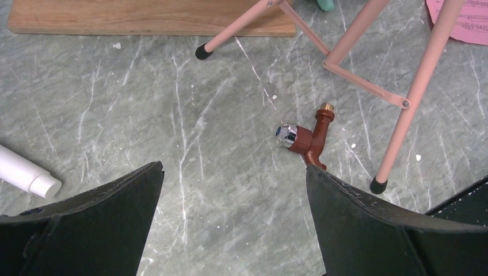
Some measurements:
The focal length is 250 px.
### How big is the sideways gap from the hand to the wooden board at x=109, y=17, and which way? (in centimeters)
20.7 cm to the left

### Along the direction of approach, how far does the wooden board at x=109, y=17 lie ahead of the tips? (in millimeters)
308 mm

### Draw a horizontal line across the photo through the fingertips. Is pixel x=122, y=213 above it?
no

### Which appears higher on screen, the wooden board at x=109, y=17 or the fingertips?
the wooden board at x=109, y=17

